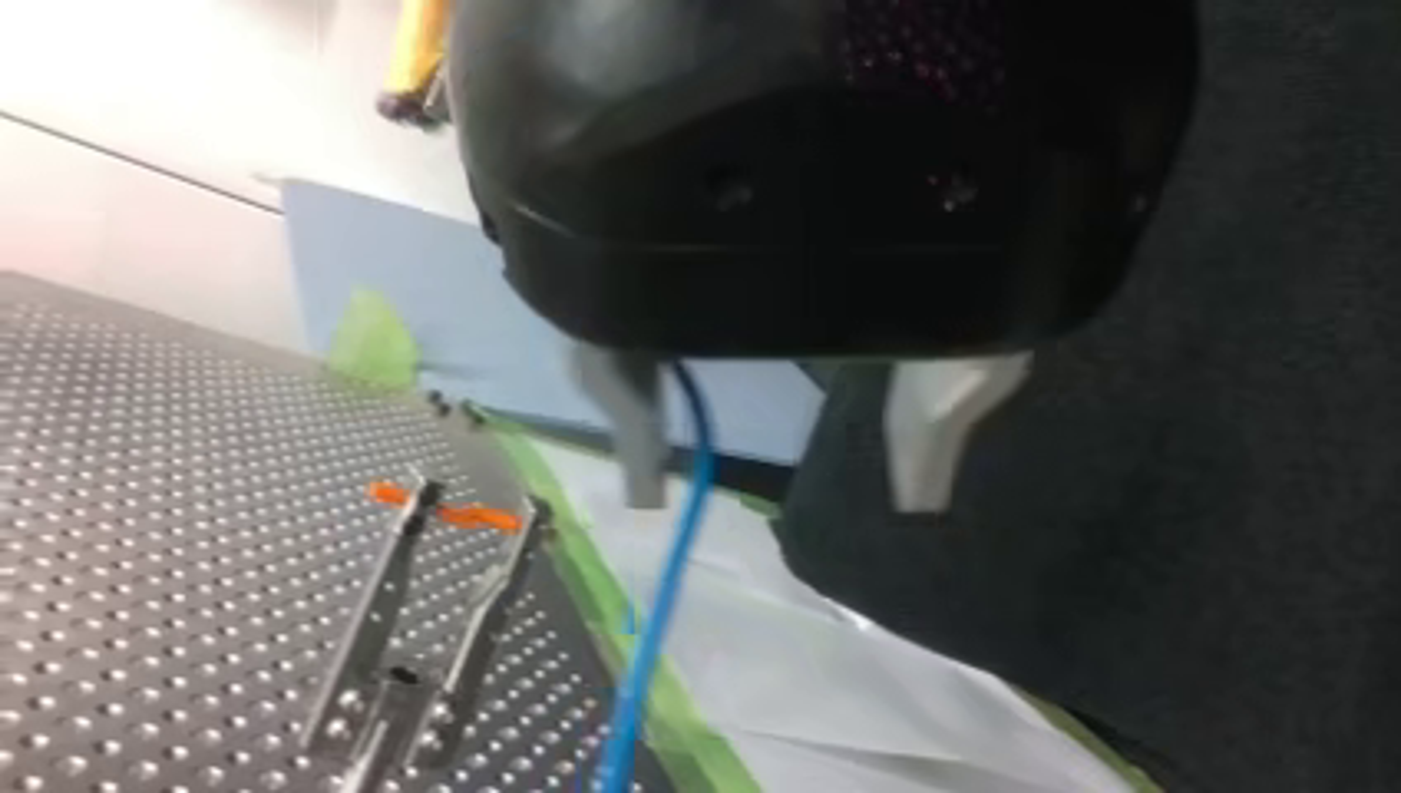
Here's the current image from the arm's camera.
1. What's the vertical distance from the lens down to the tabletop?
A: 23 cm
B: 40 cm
A
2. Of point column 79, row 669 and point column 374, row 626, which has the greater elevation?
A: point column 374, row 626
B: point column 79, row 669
A
